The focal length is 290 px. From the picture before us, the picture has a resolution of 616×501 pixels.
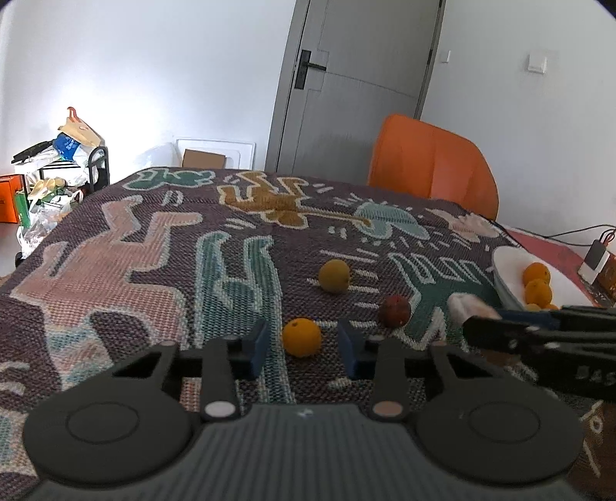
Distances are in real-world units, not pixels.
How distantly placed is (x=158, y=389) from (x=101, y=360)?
4.32 inches

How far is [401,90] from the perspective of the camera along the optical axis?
145.6 centimetres

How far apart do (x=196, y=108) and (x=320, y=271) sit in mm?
1540

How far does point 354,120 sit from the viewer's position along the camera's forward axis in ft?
5.034

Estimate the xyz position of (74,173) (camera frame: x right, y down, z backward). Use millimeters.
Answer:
(-1292, -471, -1166)

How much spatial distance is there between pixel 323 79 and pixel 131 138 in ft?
3.814

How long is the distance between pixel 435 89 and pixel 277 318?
1.773m

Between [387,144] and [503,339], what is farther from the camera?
[387,144]

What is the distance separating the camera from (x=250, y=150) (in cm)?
152.6

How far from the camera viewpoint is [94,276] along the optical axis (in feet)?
0.598

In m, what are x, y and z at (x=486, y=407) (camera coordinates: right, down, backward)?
(0.044, 0.036, -0.052)

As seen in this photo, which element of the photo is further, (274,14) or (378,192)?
(274,14)

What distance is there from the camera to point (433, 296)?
25.0 centimetres

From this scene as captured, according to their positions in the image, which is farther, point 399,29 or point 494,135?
point 399,29

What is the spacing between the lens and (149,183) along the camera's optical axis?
34.1 centimetres

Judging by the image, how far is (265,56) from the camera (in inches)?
49.44

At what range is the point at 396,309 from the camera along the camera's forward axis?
0.663 feet
